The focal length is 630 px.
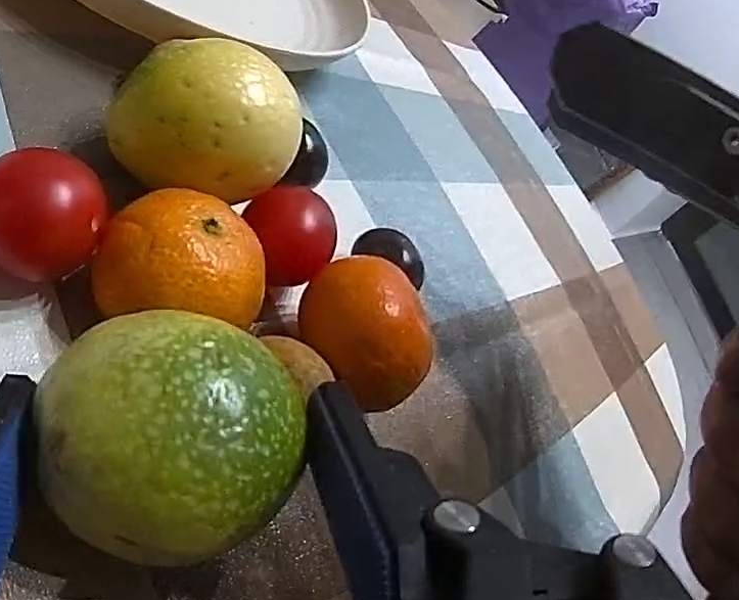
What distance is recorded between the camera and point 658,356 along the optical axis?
0.444 m

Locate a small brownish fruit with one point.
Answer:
(298, 363)

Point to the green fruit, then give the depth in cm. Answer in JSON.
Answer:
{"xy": [172, 435], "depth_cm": 9.3}

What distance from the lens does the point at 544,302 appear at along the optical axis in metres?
0.345

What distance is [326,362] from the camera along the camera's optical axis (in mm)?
173

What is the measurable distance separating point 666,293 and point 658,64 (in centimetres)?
245.1

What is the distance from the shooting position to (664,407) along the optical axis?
1.333ft

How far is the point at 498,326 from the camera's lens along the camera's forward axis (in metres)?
0.297

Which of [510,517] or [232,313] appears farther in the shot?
[510,517]

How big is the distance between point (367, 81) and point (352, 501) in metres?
0.296

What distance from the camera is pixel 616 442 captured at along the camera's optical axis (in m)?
0.330

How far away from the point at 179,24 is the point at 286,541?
0.178 m

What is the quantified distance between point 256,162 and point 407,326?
0.063 metres

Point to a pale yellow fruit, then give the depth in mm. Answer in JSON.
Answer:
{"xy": [204, 120], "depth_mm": 163}

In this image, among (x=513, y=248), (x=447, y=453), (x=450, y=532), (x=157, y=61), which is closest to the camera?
(x=450, y=532)

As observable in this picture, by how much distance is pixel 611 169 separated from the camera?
167.6 centimetres

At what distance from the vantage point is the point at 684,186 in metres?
0.141

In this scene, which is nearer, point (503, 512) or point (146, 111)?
point (146, 111)

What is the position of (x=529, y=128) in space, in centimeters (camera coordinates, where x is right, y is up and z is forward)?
(13.7, 13.3, 49.3)

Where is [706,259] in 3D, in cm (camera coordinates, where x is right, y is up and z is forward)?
(138.2, 11.5, 226.7)
